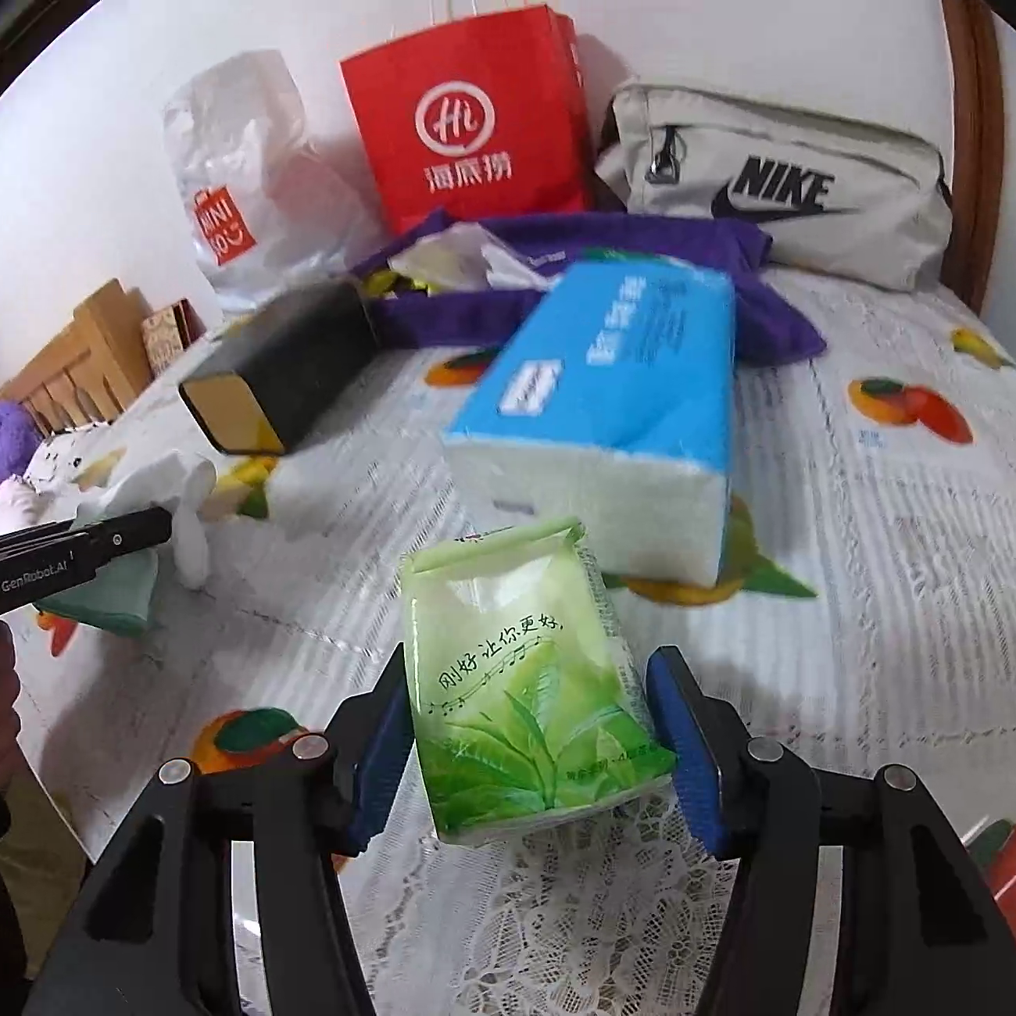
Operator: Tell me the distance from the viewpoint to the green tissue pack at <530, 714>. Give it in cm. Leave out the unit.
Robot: 9.2
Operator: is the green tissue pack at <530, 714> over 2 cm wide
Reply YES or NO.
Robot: YES.
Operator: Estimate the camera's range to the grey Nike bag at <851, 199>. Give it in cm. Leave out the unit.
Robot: 27.8
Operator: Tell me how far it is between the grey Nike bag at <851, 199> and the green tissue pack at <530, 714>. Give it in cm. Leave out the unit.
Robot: 46.5
